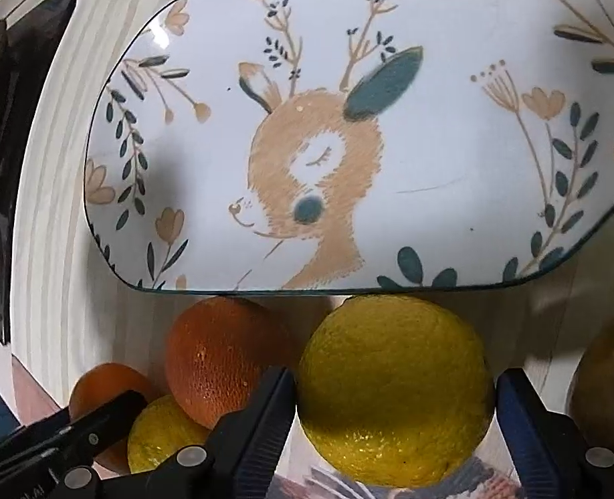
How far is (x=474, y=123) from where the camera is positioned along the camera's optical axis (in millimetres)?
135

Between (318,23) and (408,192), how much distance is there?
92 millimetres

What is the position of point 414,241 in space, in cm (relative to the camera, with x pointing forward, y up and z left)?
(13.7, 0.3, -3.6)

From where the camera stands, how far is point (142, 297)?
0.756 ft

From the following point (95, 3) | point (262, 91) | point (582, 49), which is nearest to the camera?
point (582, 49)

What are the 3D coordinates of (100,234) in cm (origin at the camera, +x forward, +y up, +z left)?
(20.9, 0.9, 11.5)

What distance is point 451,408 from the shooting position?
0.10m

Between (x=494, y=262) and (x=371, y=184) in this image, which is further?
(x=371, y=184)

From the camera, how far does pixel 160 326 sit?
22.2 cm

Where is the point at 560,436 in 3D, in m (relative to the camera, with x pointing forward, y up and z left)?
(0.070, -0.041, -0.053)

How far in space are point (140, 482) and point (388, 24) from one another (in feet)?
0.58

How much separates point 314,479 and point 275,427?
0.317 ft

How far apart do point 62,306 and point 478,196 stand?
0.30m

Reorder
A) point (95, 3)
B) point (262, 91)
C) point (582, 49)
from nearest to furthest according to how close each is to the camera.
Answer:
point (582, 49)
point (262, 91)
point (95, 3)

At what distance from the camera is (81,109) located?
0.28m

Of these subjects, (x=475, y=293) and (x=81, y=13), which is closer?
(x=475, y=293)

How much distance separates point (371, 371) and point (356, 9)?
14.9 cm

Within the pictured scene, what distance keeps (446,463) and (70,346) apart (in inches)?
11.38

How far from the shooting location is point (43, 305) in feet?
1.00

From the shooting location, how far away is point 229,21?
0.627 ft

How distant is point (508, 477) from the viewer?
130 mm

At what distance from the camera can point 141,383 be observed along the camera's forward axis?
208 millimetres

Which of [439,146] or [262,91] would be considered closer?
[439,146]
